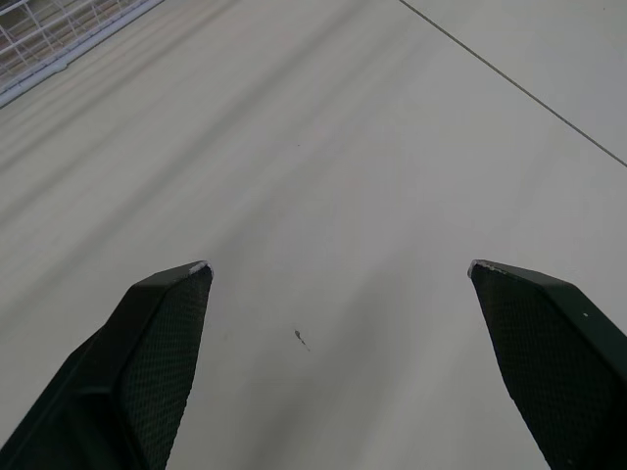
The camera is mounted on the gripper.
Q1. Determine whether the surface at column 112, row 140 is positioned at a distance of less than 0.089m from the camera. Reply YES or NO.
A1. NO

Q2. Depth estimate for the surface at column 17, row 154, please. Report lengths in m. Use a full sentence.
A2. The depth of the surface at column 17, row 154 is 0.203m.

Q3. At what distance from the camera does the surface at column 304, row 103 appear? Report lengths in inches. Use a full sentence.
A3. The range from the camera to the surface at column 304, row 103 is 8.8in.

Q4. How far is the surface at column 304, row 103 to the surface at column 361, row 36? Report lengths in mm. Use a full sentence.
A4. The Euclidean distance from the surface at column 304, row 103 to the surface at column 361, row 36 measures 70mm.

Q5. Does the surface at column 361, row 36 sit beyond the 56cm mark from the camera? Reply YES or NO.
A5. NO

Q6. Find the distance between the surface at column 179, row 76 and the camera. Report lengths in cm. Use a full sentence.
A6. Relative to the camera, the surface at column 179, row 76 sits at a depth of 22.9cm.

